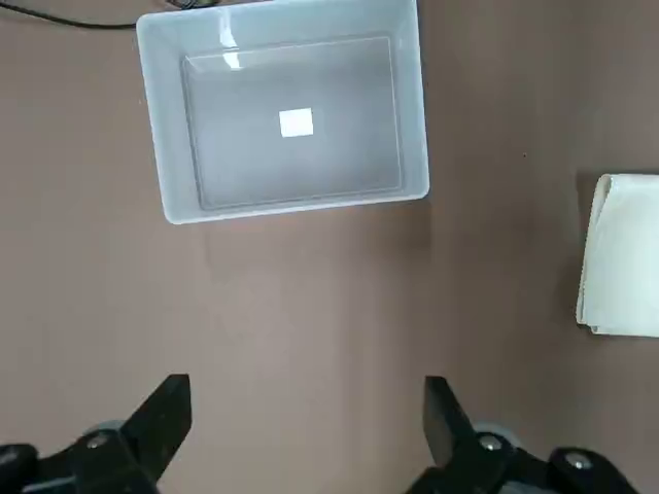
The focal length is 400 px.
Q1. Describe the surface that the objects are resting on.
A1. They are on a plain, brownish, slightly shiny flat surface.

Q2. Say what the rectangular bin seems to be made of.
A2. It seems to be made of smooth, glossy plastic.

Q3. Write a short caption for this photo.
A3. Gripper above an empty bin and folded cloth

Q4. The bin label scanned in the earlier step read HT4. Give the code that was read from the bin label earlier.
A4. HT4

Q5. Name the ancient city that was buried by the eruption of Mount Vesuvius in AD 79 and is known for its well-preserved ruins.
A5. The city was Pompeii.

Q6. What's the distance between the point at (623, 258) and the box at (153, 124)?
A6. About 0.669 metres, straight-line.

